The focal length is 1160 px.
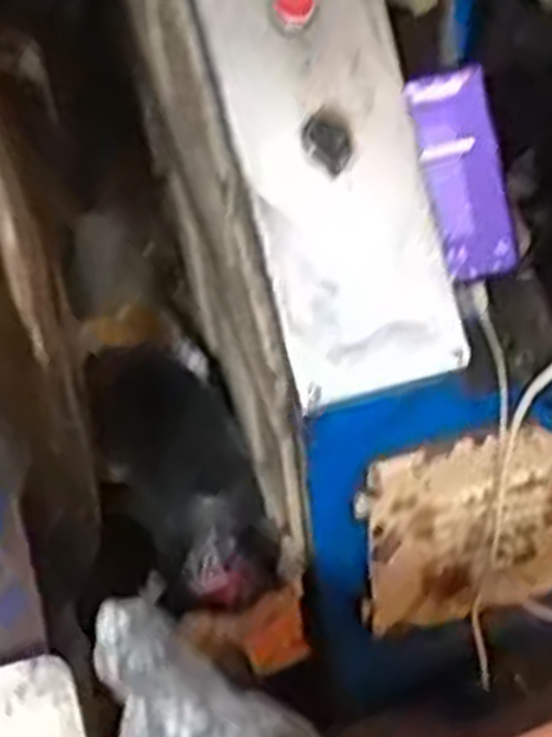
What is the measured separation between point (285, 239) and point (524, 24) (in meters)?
0.46

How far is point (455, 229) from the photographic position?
2.944 ft

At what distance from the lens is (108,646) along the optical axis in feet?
1.85

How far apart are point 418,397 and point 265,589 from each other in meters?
0.39

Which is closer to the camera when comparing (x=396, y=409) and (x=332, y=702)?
(x=396, y=409)

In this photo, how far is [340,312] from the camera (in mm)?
819

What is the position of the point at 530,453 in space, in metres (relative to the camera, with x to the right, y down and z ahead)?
(0.207, 0.069, 0.923)

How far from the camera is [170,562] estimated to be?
1101 millimetres

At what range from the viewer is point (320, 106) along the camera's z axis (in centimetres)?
81.1

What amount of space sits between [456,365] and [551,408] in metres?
0.07

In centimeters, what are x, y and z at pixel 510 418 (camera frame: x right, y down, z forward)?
(18.0, 3.8, 87.7)

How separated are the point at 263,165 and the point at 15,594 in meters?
0.33

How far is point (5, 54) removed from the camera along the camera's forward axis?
5.341 feet

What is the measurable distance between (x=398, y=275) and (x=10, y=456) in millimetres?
292

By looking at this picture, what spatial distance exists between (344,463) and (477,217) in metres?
0.21

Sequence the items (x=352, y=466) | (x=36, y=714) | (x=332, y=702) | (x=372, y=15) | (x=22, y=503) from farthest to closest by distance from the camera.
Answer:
(x=332, y=702), (x=352, y=466), (x=372, y=15), (x=22, y=503), (x=36, y=714)

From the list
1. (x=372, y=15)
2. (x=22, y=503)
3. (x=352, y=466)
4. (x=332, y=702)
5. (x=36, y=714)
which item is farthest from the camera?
(x=332, y=702)

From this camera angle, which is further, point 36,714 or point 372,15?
point 372,15

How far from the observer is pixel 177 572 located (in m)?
1.10

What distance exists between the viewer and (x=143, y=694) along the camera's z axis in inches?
20.42

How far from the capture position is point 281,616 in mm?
1148

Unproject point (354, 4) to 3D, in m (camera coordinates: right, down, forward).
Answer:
(0.054, -0.242, 0.803)
